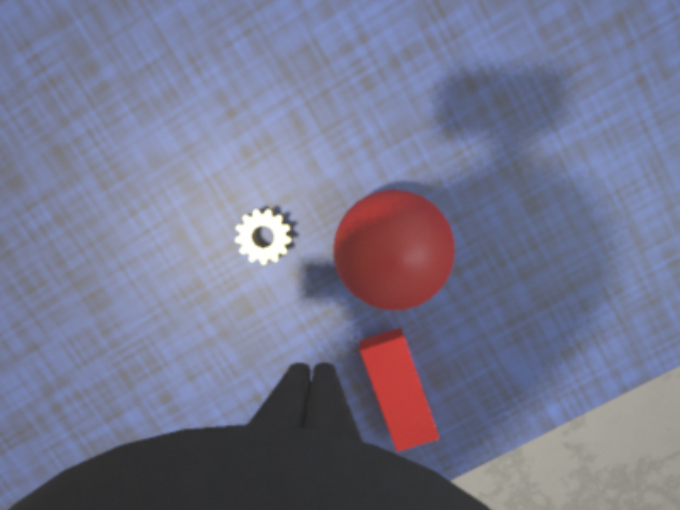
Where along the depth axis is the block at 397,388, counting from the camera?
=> about 8.1 inches
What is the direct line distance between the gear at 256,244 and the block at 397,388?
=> about 3.7 inches
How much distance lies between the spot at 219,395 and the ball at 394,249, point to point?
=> about 5.0 inches
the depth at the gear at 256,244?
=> about 7.8 inches
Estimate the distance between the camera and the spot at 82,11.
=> about 7.5 inches
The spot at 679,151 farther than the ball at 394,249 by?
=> about 1.5 inches
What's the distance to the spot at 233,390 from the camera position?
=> about 8.7 inches
